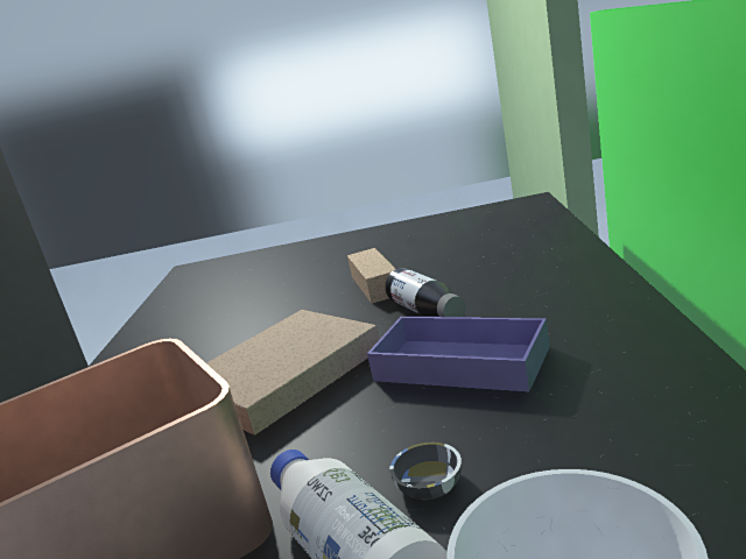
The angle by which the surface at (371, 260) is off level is 0 degrees.
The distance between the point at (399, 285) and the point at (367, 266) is 10.2 centimetres.
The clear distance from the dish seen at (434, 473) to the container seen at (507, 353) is 10.5 centimetres.
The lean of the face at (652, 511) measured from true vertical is 5 degrees.
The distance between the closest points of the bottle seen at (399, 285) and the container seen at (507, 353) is 2.5 centimetres.
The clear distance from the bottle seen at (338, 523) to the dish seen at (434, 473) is 2.7 centimetres.
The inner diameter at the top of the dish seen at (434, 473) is 4.8 centimetres.
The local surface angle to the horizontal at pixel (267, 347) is 0 degrees.
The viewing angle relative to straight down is 70 degrees.
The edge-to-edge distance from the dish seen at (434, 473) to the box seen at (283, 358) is 15.8 centimetres.
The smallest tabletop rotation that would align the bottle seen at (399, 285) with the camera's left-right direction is 62 degrees.
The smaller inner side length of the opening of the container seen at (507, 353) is 7.6 centimetres.
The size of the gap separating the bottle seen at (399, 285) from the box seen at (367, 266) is 1.7 centimetres.
